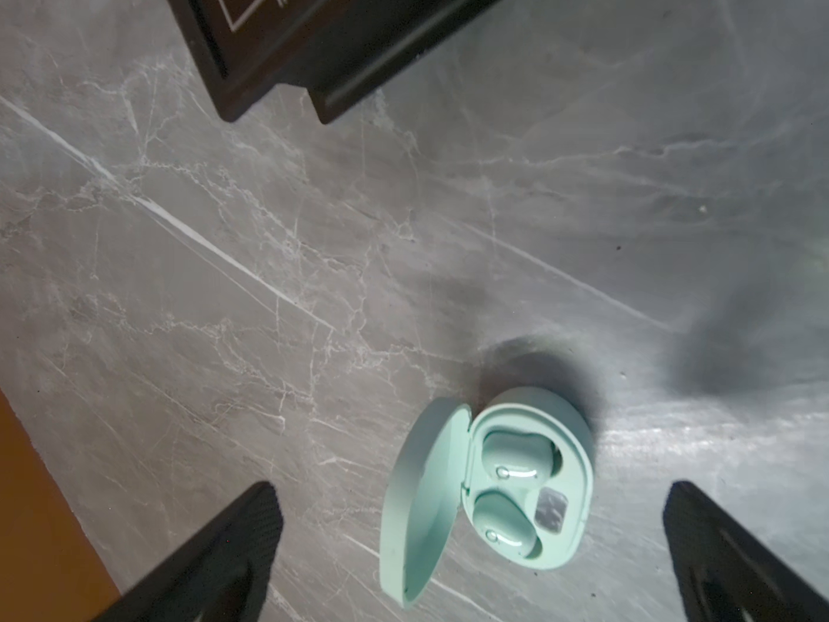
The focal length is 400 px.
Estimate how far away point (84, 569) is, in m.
0.445
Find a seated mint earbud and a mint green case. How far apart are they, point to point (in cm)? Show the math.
Seated mint earbud: at (517, 456), depth ≈ 11.3 cm
Mint green case: at (439, 479), depth ≈ 11.2 cm
Difference in the image plane ≈ 2.3 cm
Depth difference = 11.3 - 11.2 = 0.1 cm
Straight-line distance = √(difference in the image plane² + depth difference²) = √(2.3² + 0.1²) = 2.3 cm
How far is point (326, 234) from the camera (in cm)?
15.4
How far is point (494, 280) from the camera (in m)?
0.128
